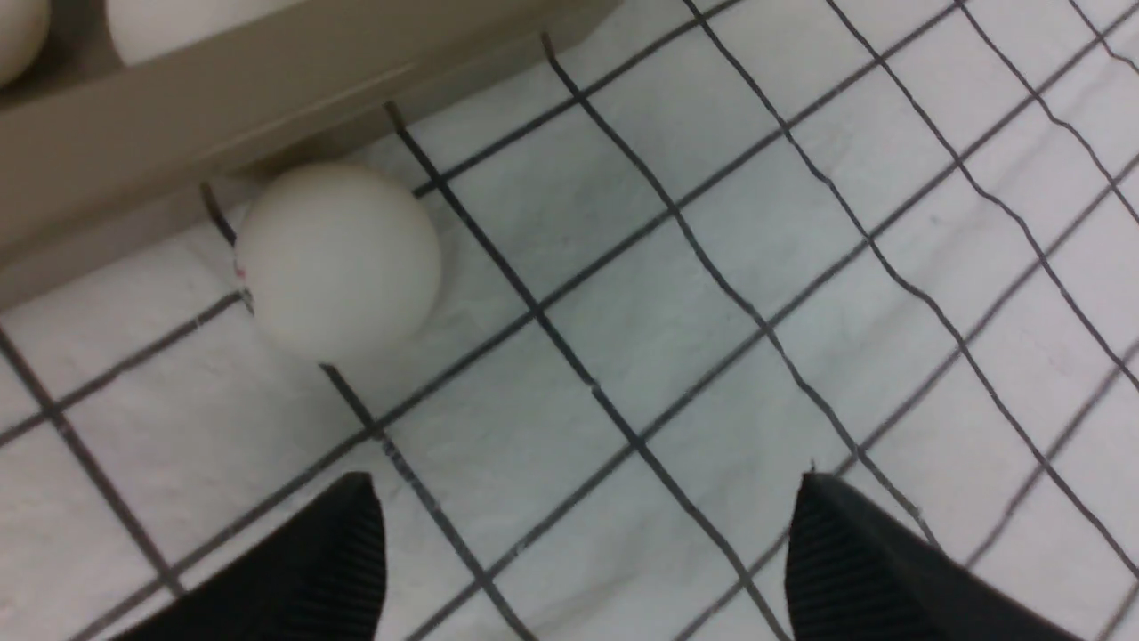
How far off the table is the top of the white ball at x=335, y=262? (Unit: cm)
3.0 cm.

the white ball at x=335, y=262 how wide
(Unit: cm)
4.0 cm.

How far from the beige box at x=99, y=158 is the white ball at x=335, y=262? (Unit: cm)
6.9 cm.

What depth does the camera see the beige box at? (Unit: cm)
8.9 cm.

